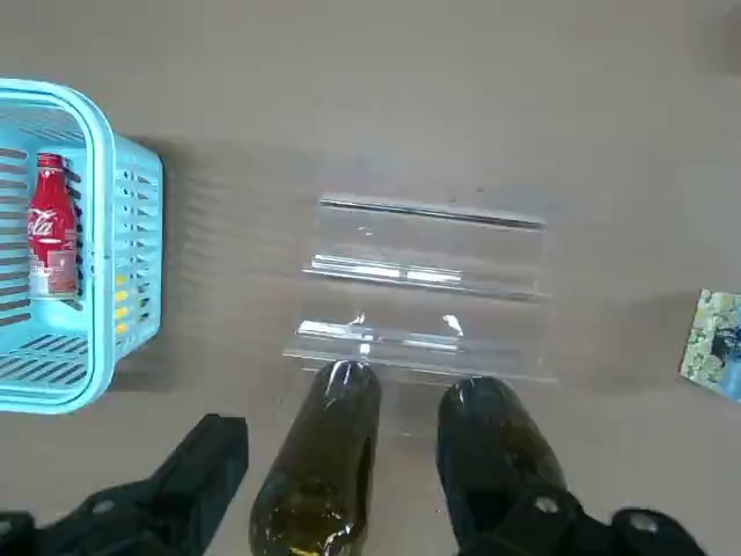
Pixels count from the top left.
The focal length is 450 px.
**Question:** What's the span of the red bottle along its longest direction in inches?
**Answer:** About 7.2 in.

